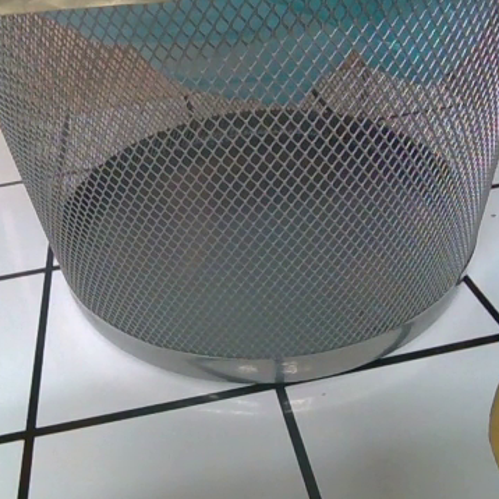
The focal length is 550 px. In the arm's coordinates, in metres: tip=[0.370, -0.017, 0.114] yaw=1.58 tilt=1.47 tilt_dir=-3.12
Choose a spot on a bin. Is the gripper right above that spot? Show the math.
Bin: pixel (247, 148)
Where the gripper would land: below the image
Gap right in the image ≈ 0.011 m
Gap up in the image ≈ 0.075 m
Image right, in the arm's axes = (cos(yaw), sin(yaw)) = (cos(1.58), sin(1.58)) = (-0.009, 1.000)
Image up, in the arm's axes = (-sin(yaw), cos(yaw)) = (-1.000, -0.009)
Move = gap right × image right + gap up × image up = 0.011 × (-0.009, 1.000) + 0.075 × (-1.000, -0.009) = (-0.075, 0.010) m
Target = tip + move = (0.370, -0.017) + (-0.075, 0.010) = (0.295, -0.007) m
Length of the move = √((-0.075)² + 0.010²) = 0.076 m
Lined up (within 0.02 m)? 0.076 ≥ 0.02, so no
